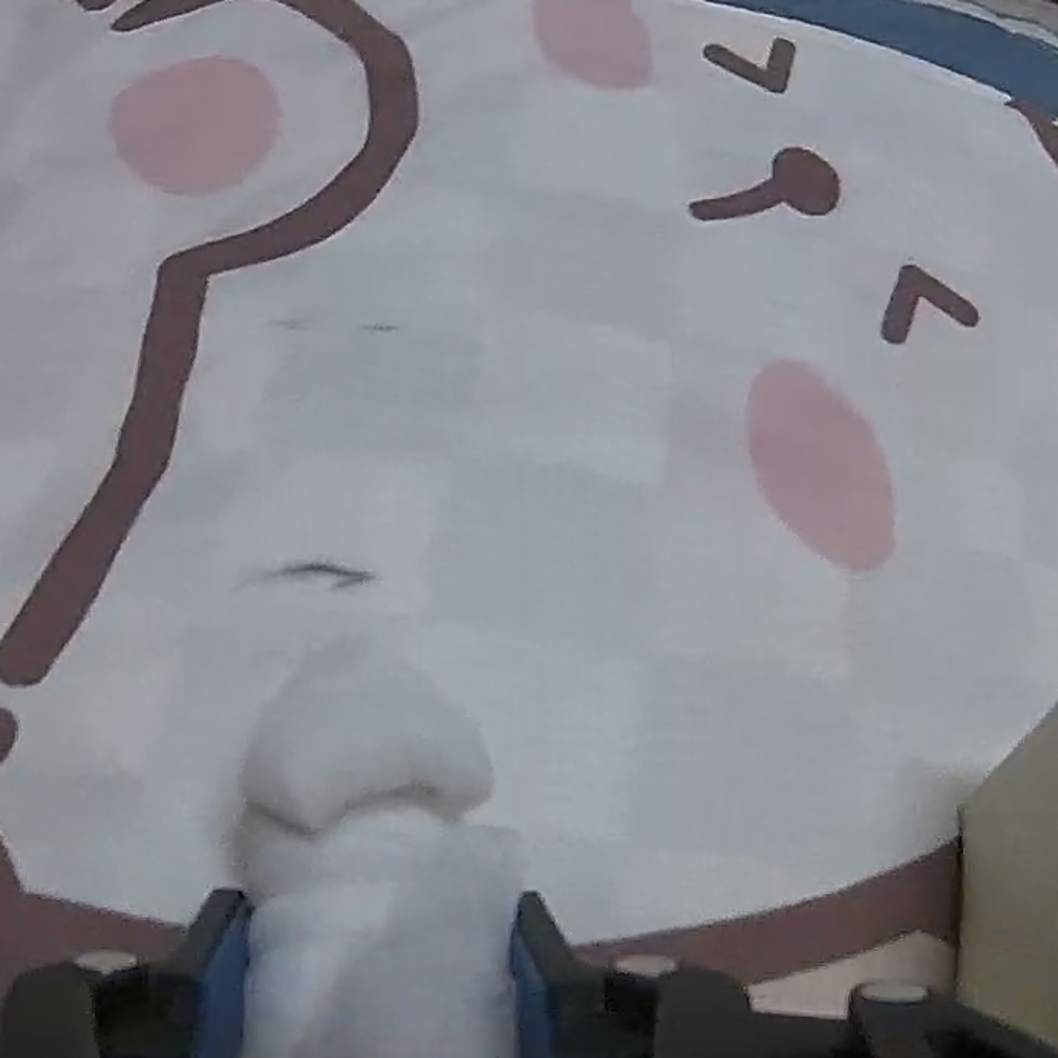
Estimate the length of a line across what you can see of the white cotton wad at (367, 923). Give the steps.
Actual size ≈ 2.9 cm
Endpoints: (251, 918), (510, 931)
Size in pixels = √((510 - 251)² + (931 - 918)²) = 259 px
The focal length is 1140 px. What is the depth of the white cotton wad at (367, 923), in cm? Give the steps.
Distance = focal length × actual size / size in pixels = 1140 × 2.9 / 259 = 12.8 cm
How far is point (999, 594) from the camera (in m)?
0.203
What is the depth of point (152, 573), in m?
0.205
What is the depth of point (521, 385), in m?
0.224
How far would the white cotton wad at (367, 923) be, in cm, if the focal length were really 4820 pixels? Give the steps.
Distance = focal length × actual size / size in pixels = 4820 × 2.9 / 259 = 54.0 cm
